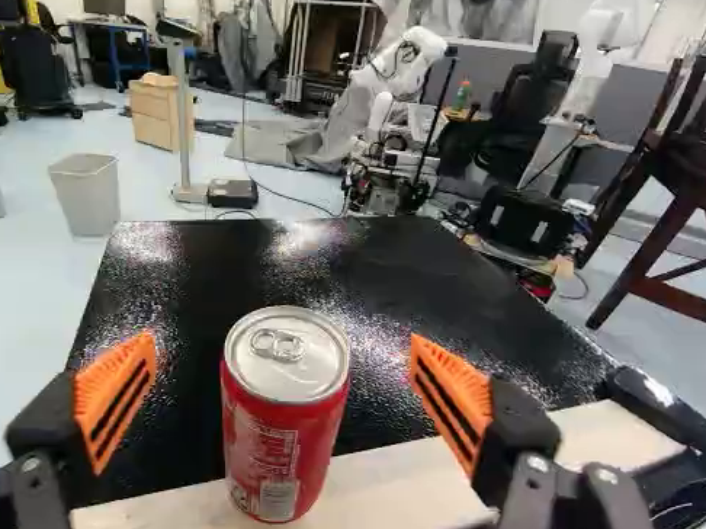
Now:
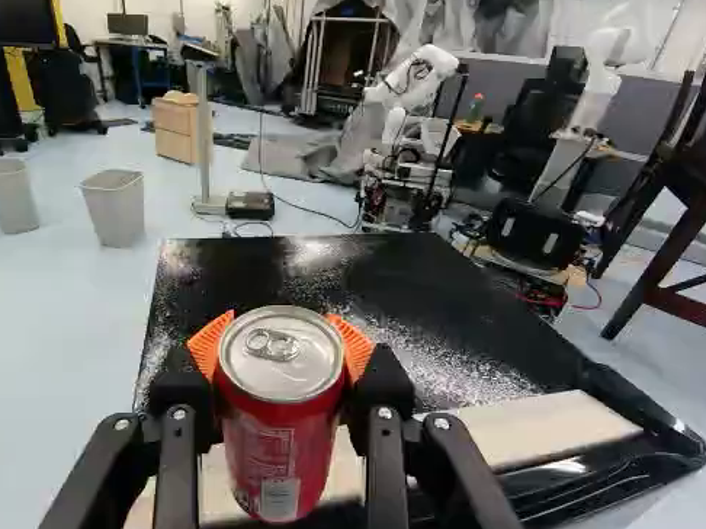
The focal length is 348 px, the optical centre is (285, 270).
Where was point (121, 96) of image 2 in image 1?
[98, 80]
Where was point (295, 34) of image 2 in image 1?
[280, 18]
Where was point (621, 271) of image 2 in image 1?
[604, 260]
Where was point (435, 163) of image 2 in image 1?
[422, 151]
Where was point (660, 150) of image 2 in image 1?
[647, 139]
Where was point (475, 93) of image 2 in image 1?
[463, 80]
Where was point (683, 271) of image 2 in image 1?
[669, 260]
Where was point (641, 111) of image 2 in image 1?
[627, 100]
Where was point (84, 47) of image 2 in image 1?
[59, 27]
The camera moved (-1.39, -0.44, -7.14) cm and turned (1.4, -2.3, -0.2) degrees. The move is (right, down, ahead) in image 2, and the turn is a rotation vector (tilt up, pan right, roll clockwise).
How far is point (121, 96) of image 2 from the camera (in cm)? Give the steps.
Match in image 1: (98, 80)
Lens distortion: small
Without the rotation = (98, 80) rotated by (-1.4, 2.3, 0.2) degrees = (118, 94)
Shift in x = 118 − 121 = -3 px, too small to triangulate
Depth by eye ≈ 642.7 cm
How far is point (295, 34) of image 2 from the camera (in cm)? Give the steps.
Match in image 1: (280, 18)
Lens distortion: small
Without the rotation = (280, 18) rotated by (-1.4, 2.3, 0.2) degrees = (295, 31)
Shift in y = 31 − 34 = -3 px, too small to triangulate
Depth by eye ≈ 794.6 cm
